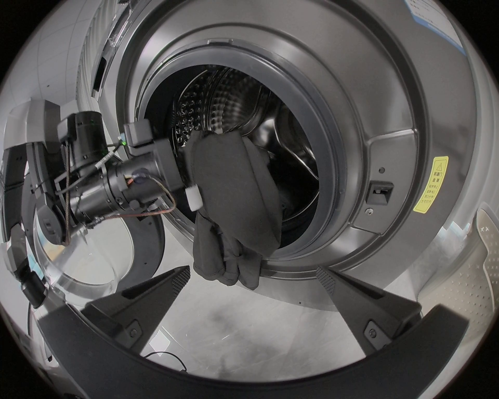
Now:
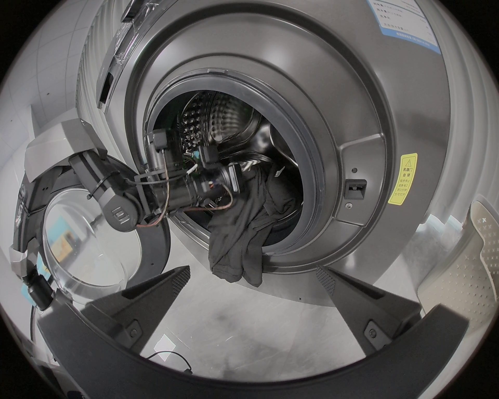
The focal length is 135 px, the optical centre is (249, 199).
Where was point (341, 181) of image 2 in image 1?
[365, 182]
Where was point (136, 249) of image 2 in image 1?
[128, 247]
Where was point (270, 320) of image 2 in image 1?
[267, 322]
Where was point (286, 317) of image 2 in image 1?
[284, 320]
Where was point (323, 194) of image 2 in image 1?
[342, 197]
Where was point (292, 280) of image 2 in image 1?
[294, 285]
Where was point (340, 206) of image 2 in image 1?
[359, 211]
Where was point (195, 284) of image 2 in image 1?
[190, 284]
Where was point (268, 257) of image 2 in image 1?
[266, 261]
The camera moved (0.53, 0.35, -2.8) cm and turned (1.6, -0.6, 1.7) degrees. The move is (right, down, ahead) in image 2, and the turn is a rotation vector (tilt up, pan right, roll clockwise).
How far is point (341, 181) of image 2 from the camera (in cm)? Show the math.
Match in image 1: (365, 182)
Lens distortion: too large to triangulate
Estimated depth: about 11.9 cm
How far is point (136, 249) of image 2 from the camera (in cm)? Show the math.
Match in image 1: (128, 247)
Lens distortion: too large to triangulate
Estimated depth: about 28.0 cm
